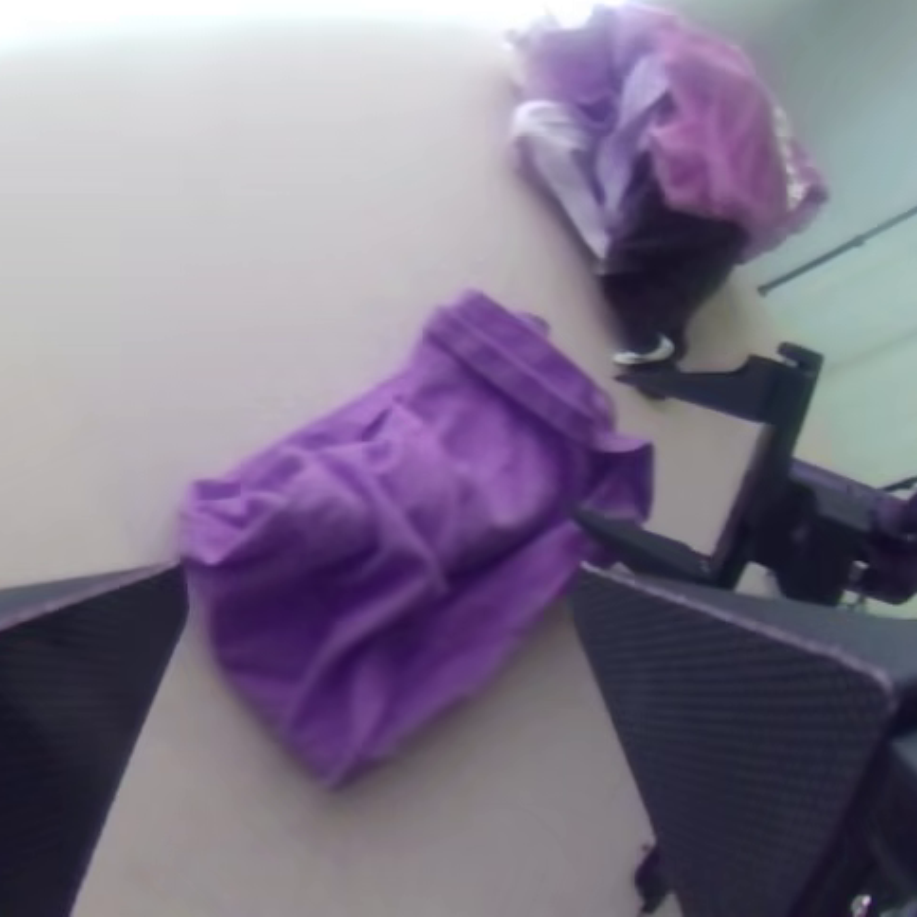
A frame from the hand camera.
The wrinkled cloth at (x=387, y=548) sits 29.5 centimeters from the camera.
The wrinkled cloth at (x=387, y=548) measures 15.8 centimeters across.
